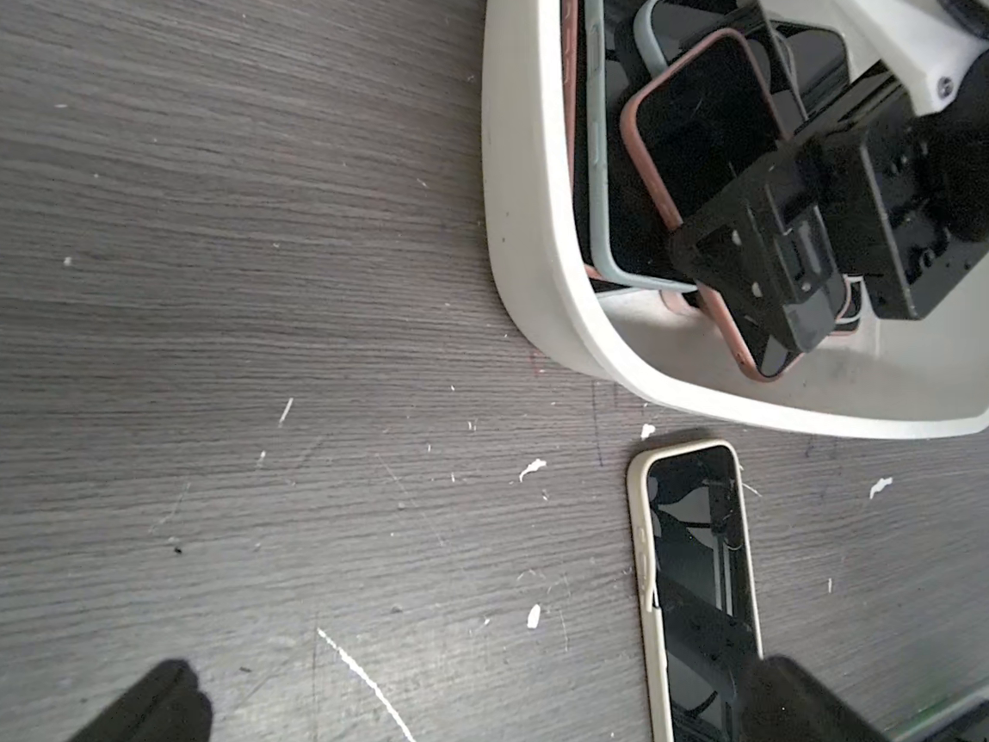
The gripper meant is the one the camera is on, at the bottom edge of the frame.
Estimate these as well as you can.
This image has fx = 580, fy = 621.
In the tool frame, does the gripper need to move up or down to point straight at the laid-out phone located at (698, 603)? Go down.
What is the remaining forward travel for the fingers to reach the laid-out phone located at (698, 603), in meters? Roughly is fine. Close to 0.15 m.
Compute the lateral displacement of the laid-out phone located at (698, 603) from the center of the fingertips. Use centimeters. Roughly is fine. My estimate is 12 cm to the right.
